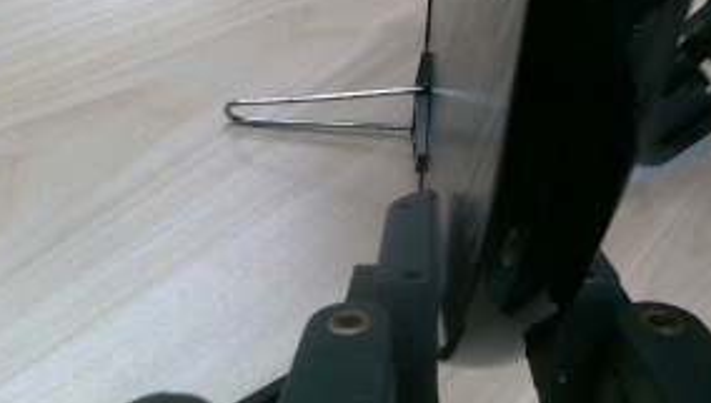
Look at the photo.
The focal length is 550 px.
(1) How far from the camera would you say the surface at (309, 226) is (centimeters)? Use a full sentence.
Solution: Looking through the camera, the surface at (309, 226) is about 20 centimeters away.
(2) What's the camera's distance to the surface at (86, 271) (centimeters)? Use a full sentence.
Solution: The camera is separated from the surface at (86, 271) by 18 centimeters.
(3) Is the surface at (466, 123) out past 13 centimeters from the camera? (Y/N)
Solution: N
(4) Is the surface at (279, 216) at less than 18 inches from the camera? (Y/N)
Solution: Y
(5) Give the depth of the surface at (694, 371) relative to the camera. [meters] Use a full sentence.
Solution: Along the camera's viewing axis, the surface at (694, 371) is 0.06 meters out.
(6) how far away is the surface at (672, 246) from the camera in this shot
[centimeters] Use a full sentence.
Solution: The depth of the surface at (672, 246) is 22 centimeters.
